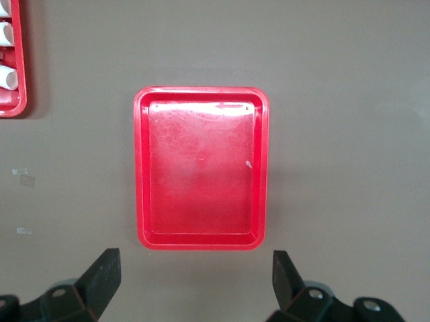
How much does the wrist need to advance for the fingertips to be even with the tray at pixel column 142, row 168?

14.4 in

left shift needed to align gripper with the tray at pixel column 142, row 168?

Yes

